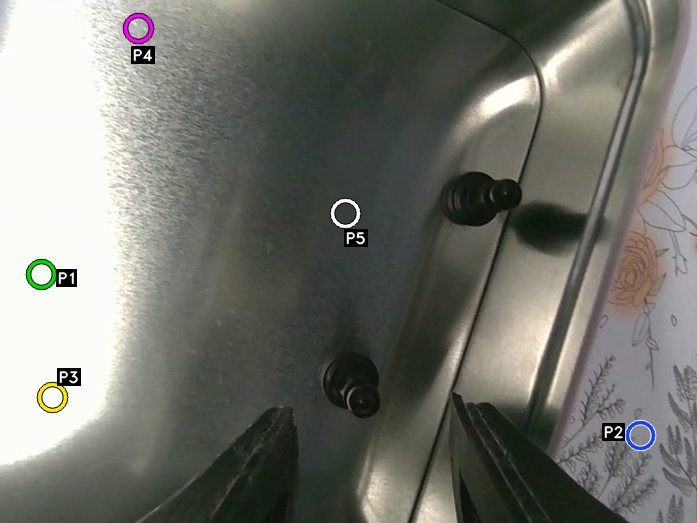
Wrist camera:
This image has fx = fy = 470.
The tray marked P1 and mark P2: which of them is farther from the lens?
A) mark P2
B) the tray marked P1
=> A)
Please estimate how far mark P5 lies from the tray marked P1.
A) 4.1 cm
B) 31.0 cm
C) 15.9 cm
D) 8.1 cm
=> D)
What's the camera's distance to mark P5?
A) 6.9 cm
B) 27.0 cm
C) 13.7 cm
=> C)
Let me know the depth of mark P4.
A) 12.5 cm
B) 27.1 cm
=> A)
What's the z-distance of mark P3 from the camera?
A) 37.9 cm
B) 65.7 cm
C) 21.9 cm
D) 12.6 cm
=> D)
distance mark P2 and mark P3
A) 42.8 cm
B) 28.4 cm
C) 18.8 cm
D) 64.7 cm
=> C)
